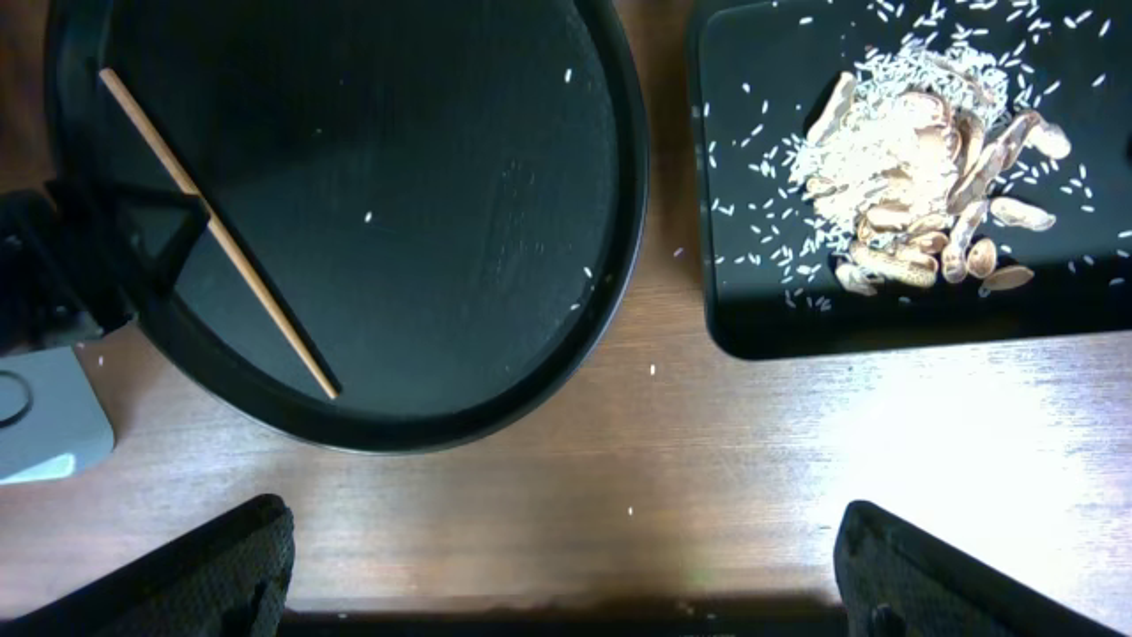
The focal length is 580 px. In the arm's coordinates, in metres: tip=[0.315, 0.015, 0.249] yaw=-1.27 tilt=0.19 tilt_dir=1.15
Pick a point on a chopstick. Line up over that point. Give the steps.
Chopstick: at (112, 80)
Where the gripper would land: (624, 252)
Error right in the image ≈ -0.316 m
Error up in the image ≈ 0.095 m
Image right, in the arm's axes = (cos(yaw), sin(yaw)) = (cos(-1.27), sin(-1.27)) = (0.296, -0.955)
Image up, in the arm's axes = (-sin(yaw), cos(yaw)) = (0.955, 0.296)
Move = error right × image right + error up × image up = -0.316 × (0.296, -0.955) + 0.095 × (0.955, 0.296) = (-0.003, 0.330) m
Target = tip + move = (0.315, 0.015) + (-0.003, 0.330) = (0.312, 0.345) m
Distance to move = √((-0.003)² + 0.330²) = 0.330 m
Lined up already (within 0.02 m)? 0.330 ≥ 0.02, so no
